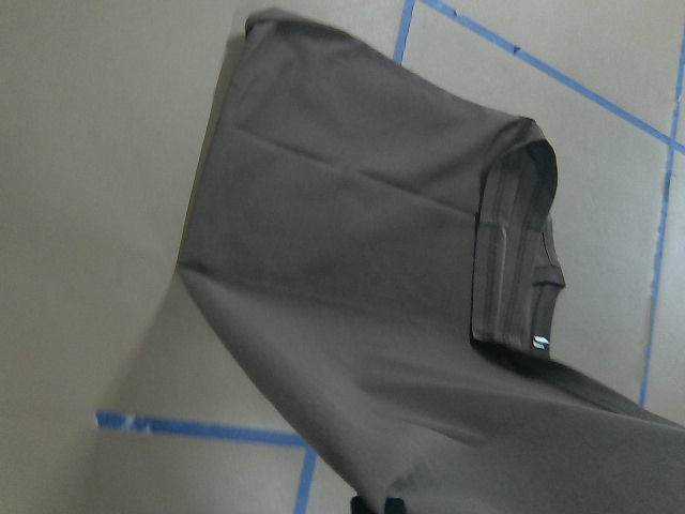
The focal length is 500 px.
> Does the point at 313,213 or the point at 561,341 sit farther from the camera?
point at 561,341
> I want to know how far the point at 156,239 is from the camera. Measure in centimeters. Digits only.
35
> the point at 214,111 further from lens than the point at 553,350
No.
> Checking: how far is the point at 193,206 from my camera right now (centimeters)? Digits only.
36
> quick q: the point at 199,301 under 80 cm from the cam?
Yes.
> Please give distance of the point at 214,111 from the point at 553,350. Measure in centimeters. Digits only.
40
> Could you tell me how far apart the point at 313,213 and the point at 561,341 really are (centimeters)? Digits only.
31
